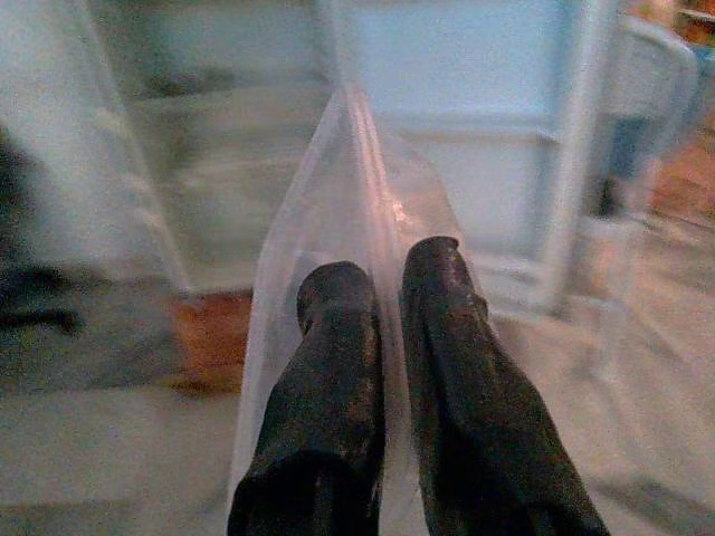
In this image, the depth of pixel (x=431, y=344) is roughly 2.7 in.
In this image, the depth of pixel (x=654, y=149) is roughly 31.8 in.
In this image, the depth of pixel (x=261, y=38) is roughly 39.6 in.
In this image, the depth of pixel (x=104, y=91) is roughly 30.5 in.
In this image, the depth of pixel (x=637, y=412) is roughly 36.7 in.
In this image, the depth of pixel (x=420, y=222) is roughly 4.8 in.
